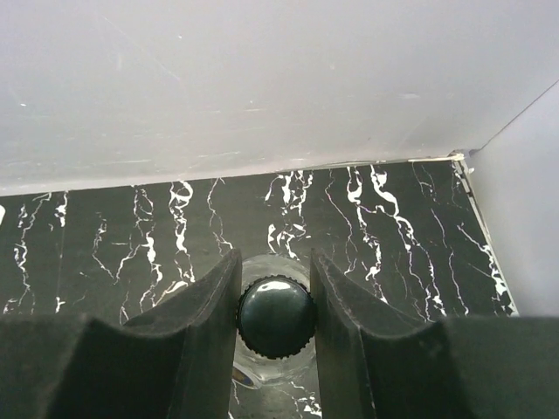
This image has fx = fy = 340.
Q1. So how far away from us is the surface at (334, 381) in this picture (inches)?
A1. 3.6 in

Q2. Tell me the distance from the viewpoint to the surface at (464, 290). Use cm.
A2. 40.9 cm

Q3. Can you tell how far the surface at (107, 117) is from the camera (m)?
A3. 0.320 m

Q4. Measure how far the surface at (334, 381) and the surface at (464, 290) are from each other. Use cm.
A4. 38.2 cm

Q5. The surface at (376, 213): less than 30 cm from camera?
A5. nope

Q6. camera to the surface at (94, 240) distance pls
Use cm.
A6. 37.8 cm

